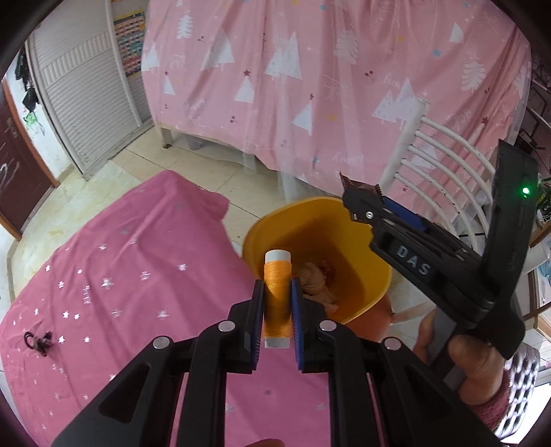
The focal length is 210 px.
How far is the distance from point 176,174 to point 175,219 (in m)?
0.083

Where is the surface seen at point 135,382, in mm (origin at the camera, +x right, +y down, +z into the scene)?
(-48, 51, 46)

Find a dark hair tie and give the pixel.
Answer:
(37, 340)

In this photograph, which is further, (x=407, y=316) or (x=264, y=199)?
(x=264, y=199)

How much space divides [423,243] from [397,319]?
0.488 metres

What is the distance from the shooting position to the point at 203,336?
0.235 ft

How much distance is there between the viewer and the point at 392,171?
385 millimetres

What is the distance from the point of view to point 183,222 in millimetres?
213

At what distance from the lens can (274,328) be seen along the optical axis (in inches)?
4.19

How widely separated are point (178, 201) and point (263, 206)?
973mm

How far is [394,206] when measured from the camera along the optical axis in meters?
0.184

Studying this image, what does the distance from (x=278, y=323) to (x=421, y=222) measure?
0.159 meters

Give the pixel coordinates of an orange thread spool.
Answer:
(276, 289)

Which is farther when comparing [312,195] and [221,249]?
[312,195]

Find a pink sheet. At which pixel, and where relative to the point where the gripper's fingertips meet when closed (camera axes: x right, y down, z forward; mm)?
(326, 75), offset (195, -650, 503)

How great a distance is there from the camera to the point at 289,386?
0.445 feet

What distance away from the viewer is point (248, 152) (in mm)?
1044

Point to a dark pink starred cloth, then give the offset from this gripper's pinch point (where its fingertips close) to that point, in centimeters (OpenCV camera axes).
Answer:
(120, 275), offset (-16.6, 0.9, 4.7)

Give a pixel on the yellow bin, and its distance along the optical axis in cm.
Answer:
(358, 240), 39.1 cm

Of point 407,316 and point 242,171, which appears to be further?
point 242,171

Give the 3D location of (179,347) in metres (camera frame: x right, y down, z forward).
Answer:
(-0.039, 0.046, 0.070)

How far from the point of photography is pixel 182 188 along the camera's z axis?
0.245 metres
